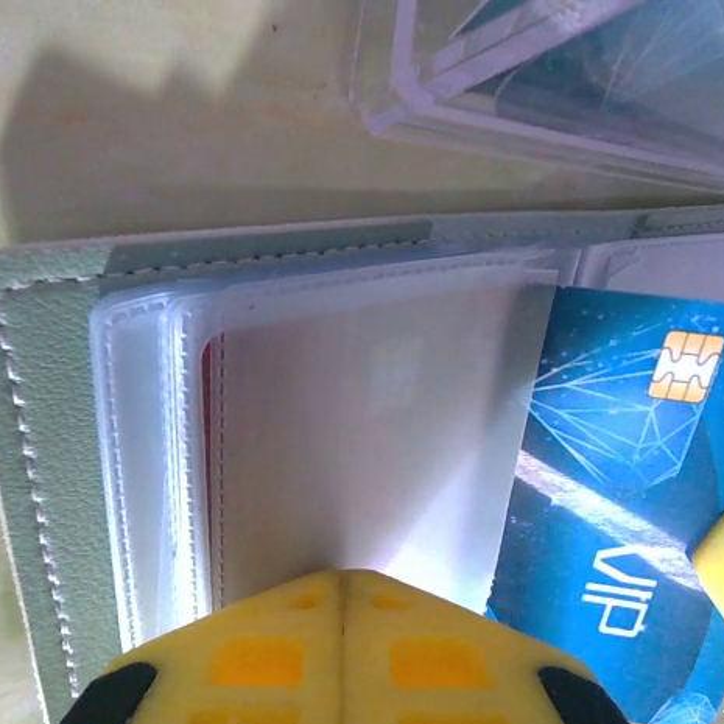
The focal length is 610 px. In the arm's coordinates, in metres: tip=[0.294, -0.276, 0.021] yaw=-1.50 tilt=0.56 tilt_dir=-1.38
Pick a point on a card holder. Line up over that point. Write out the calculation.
Card holder: at (10, 467)
Going straight down, the gripper lands at: (343, 564)
Gap right in the picture: about -0.040 m
Gap up in the picture: about 0.029 m
Picture right, in the arm's axes = (cos(yaw), sin(yaw)) = (cos(-1.50), sin(-1.50)) = (0.071, -0.997)
Picture up, in the arm's axes = (-sin(yaw), cos(yaw)) = (0.997, 0.071)
Move = gap right * picture right + gap up * picture up = -0.040 * (0.071, -0.997) + 0.029 * (0.997, 0.071) = (0.026, 0.042) m
Goal = tip + move = (0.294, -0.276) + (0.026, 0.042) = (0.320, -0.234) m
Distance to move = sqrt(0.026^2 + 0.042^2) = 0.049 m
Lined up before the move (within 0.02 m)? 0.049 >= 0.02, so no
